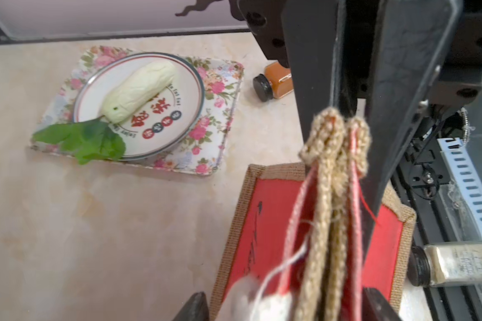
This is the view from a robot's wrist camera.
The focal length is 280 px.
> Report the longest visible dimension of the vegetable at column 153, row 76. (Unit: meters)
About 0.126 meters, I think.
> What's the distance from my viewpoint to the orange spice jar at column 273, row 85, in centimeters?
It's roughly 45.7 centimeters from the lens.
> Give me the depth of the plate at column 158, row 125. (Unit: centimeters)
44.4 centimeters, roughly.
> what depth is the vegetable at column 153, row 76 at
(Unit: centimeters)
It's about 44.2 centimeters away.
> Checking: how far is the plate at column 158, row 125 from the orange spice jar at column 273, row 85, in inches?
That's roughly 7.5 inches.
